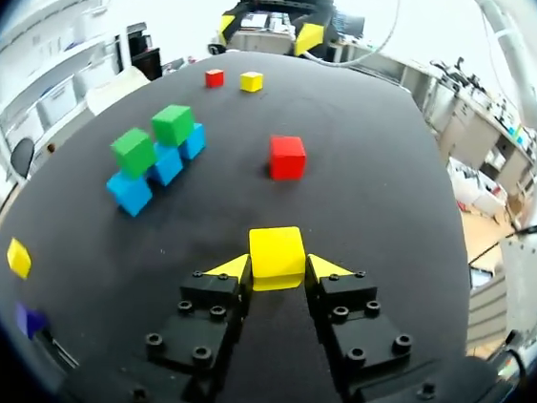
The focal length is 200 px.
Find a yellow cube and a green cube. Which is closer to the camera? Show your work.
Yellow cube: at (276, 247), depth ~ 10.9 cm
Green cube: at (134, 150), depth ~ 13.1 cm
Depths: 10.9 < 13.1
Closer: yellow cube
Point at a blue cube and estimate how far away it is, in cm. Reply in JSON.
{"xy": [132, 193], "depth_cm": 14.3}
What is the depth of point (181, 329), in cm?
4.7
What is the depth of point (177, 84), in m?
0.386
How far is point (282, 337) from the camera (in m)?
0.102
